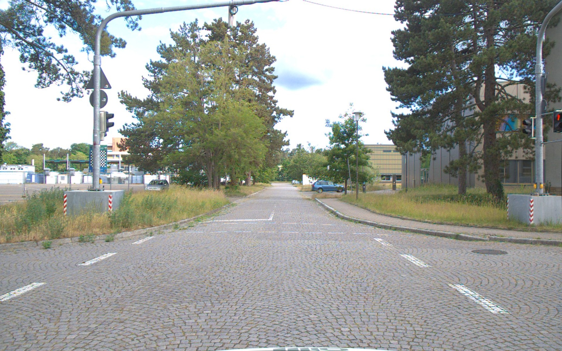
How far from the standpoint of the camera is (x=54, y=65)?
820 inches

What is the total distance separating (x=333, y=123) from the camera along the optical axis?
41103 millimetres

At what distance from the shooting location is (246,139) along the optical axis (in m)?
41.6

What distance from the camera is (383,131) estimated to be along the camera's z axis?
35.0 meters

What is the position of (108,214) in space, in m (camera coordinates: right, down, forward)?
(-5.00, 1.13, 13.34)

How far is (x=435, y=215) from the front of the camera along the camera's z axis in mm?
18286

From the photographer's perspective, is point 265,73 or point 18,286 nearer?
point 18,286

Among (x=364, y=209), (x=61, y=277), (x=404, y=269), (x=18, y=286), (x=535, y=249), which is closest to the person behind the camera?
(x=18, y=286)

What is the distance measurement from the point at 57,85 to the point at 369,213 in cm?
1486

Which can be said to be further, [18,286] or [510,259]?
[510,259]

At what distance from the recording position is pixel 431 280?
23.2 ft

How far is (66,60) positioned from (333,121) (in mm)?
26607

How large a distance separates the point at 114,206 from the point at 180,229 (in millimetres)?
2139

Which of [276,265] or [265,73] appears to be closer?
[276,265]

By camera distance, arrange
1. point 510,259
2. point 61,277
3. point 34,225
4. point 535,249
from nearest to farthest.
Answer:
point 61,277 → point 510,259 → point 535,249 → point 34,225

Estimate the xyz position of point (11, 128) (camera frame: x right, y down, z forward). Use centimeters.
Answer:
(-875, -134, 1507)

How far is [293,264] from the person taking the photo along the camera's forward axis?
8.35 meters

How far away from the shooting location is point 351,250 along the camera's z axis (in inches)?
404

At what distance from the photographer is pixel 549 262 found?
881cm

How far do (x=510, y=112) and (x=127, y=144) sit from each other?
37431 mm

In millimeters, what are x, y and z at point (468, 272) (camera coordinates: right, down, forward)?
(3009, 1563, 7766)

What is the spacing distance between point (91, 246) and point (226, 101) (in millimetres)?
36078

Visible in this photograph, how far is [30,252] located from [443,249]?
897 cm
